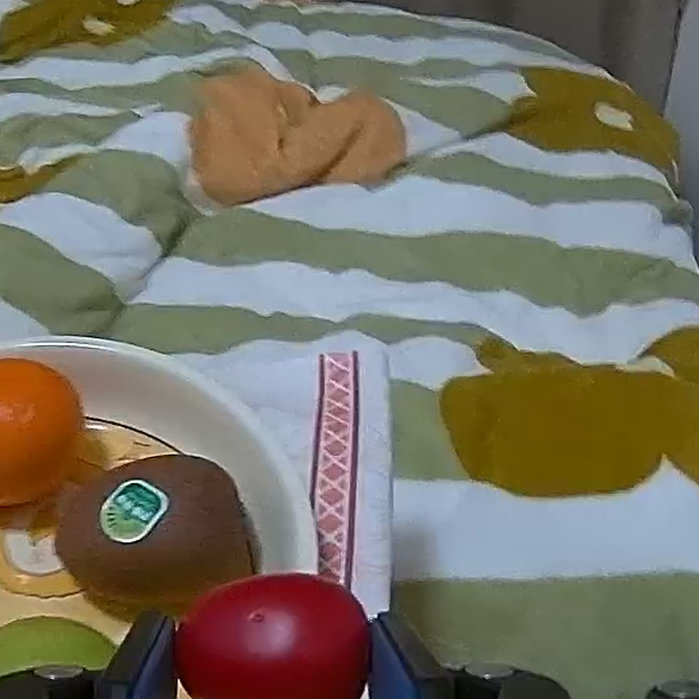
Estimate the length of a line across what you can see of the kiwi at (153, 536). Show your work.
Real size ≈ 6.2 cm
Edges: (65, 569), (243, 504)
Apparent size = √((243 − 65)² + (569 − 504)²) = 189 px
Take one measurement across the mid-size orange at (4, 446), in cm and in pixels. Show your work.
Real size ≈ 5.5 cm
Edges: (4, 357), (4, 509)
Apparent size = 509 − 357 = 152 px
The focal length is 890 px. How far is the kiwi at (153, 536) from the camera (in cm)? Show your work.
Depth = focal length × real size / apparent size = 890 × 6.2 / 189 = 29.2 cm
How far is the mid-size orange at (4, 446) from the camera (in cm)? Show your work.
Depth = focal length × real size / apparent size = 890 × 5.5 / 152 = 32.2 cm
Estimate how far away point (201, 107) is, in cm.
82.0
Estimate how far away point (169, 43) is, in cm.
101.0
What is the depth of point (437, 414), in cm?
53.1
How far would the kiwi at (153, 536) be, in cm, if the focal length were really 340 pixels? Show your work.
Depth = focal length × real size / apparent size = 340 × 6.2 / 189 = 11.2 cm
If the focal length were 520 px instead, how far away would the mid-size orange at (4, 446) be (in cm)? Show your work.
Depth = focal length × real size / apparent size = 520 × 5.5 / 152 = 18.8 cm
